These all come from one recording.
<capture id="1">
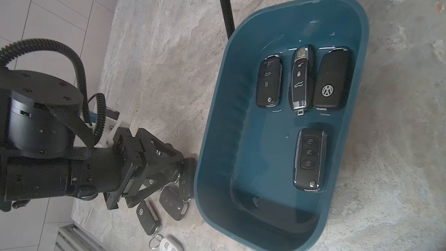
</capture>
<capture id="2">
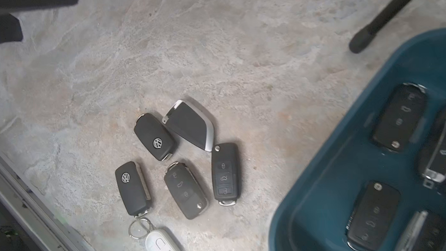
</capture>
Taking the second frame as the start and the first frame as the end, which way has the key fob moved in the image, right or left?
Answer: right
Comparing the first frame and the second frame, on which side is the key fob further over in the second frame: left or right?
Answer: left
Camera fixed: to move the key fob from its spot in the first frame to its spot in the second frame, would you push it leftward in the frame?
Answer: yes
